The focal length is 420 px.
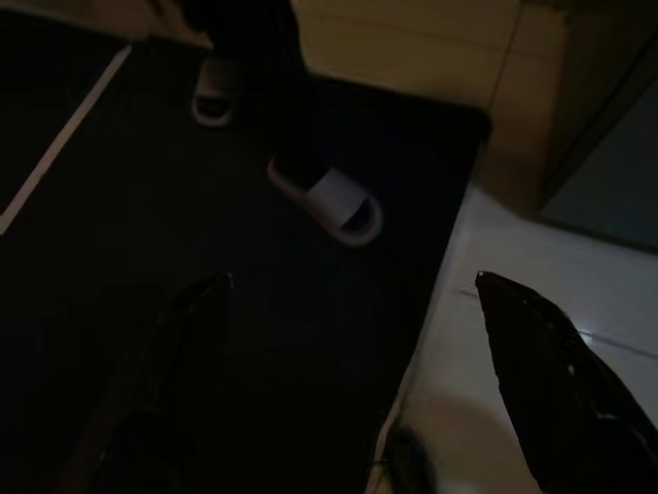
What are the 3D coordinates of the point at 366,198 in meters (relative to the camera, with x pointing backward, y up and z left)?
(-0.674, 0.075, -0.052)

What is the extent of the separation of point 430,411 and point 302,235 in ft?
1.075

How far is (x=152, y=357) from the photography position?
7.2 centimetres

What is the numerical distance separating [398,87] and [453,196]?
26.2cm

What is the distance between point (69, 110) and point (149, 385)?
0.985 metres

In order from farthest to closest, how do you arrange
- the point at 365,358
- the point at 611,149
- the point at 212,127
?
the point at 212,127 > the point at 365,358 > the point at 611,149

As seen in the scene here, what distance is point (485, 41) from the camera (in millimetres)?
853

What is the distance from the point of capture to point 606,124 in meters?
0.477

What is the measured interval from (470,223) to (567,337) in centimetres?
63.6

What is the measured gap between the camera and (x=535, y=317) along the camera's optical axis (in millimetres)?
84

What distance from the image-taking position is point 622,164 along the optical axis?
499 millimetres

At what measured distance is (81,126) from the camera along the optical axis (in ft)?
2.738

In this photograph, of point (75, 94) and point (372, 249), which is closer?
point (372, 249)

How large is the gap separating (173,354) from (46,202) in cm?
86.8

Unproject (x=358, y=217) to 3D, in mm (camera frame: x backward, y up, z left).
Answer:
(-660, 43, -38)

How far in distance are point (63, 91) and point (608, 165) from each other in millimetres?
1002

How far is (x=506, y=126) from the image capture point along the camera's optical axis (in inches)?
30.43

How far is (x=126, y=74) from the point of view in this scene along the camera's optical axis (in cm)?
87.5

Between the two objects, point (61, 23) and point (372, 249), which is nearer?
point (372, 249)

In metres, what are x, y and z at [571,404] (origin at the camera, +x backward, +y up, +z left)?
(-0.071, -0.027, -0.040)

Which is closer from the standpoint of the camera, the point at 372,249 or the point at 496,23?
the point at 372,249

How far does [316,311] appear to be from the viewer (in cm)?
64.0

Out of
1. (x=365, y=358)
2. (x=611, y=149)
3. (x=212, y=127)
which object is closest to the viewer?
(x=611, y=149)
